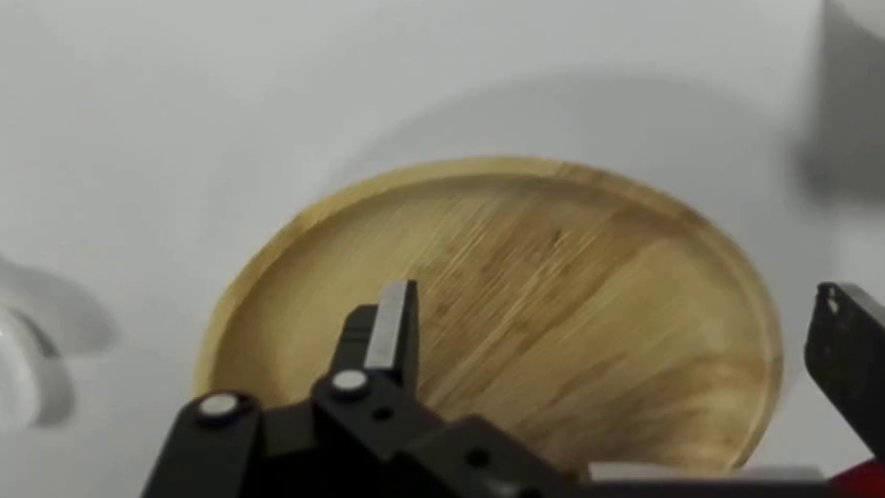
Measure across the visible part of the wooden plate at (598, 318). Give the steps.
Real span ~ 23.2 cm
Edge pixels: (260, 252), (780, 360)
Span in pixels = sqrt((780 - 260)**2 + (360 - 252)**2) = 531 px
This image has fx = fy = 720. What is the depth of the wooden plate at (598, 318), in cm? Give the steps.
Depth = focal length * real span / span in pixels = 720 * 23.2 / 531 = 31.5 cm
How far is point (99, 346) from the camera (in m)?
0.30
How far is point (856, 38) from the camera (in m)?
0.28
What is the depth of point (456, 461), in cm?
8.9
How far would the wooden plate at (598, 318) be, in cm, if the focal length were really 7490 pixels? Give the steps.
Depth = focal length * real span / span in pixels = 7490 * 23.2 / 531 = 327.2 cm
